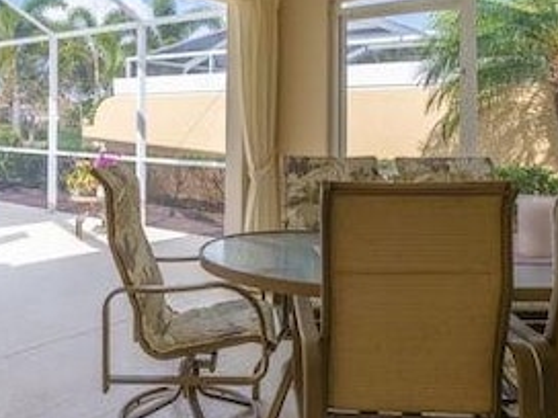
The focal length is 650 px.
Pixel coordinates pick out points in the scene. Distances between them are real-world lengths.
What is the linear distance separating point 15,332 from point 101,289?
1024 millimetres

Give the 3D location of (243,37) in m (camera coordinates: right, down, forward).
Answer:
(-0.29, -1.32, 4.87)

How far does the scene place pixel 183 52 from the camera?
22.3 feet

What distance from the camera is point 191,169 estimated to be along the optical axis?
6805mm

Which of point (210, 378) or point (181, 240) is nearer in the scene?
point (210, 378)

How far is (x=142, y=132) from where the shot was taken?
23.0 feet

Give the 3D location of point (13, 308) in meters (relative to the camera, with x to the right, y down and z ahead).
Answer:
(-1.73, 0.64, 4.07)

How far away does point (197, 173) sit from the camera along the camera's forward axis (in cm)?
682

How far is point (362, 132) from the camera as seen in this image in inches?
199

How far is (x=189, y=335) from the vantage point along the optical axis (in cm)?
246

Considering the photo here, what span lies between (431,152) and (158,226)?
3.44 metres

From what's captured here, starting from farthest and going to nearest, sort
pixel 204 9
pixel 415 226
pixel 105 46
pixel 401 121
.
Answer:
pixel 105 46 > pixel 204 9 > pixel 401 121 > pixel 415 226

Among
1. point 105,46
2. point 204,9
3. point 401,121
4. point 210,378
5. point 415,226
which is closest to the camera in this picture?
point 415,226

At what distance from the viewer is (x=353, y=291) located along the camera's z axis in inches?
67.5

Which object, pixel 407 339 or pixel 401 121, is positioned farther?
pixel 401 121

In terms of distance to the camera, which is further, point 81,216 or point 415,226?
point 81,216

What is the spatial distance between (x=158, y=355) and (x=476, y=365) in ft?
3.60

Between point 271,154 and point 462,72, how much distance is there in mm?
1525

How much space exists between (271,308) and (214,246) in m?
0.36

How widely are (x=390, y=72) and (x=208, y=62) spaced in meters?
2.39

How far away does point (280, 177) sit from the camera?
17.0 ft

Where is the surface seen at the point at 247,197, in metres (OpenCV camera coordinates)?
(-0.27, -0.10, 5.16)

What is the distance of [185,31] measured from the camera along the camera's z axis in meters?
6.76
